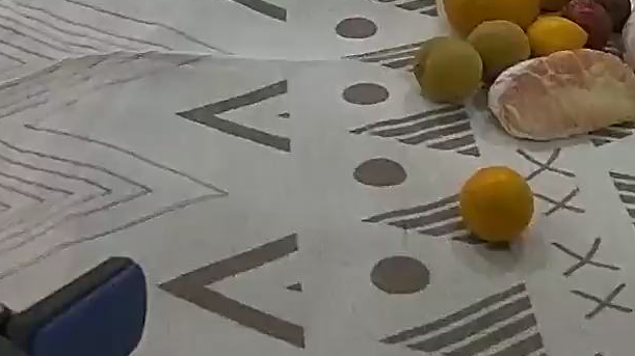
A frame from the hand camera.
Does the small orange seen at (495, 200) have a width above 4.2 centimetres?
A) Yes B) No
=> B
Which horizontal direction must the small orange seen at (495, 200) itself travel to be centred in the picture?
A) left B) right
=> A
